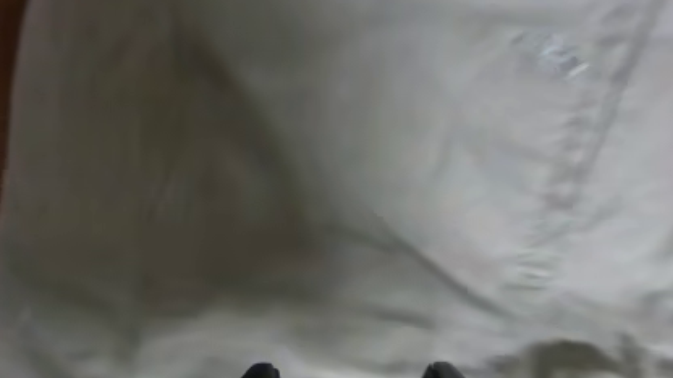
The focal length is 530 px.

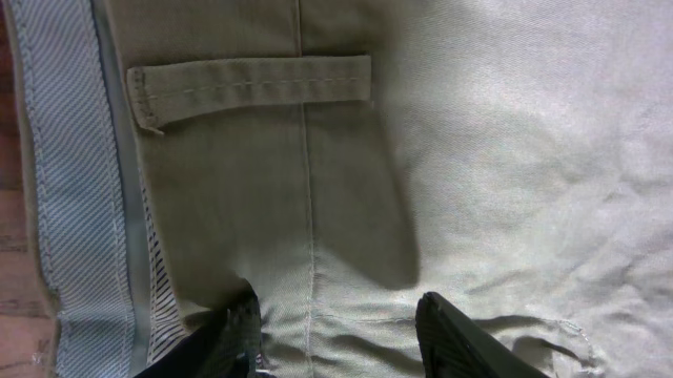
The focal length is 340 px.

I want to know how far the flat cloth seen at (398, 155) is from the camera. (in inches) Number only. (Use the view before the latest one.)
7.2
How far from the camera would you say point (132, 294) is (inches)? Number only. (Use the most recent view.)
3.3
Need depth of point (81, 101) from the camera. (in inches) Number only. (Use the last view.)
2.7
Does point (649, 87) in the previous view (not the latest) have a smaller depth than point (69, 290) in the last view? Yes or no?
no
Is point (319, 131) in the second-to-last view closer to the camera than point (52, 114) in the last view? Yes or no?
no
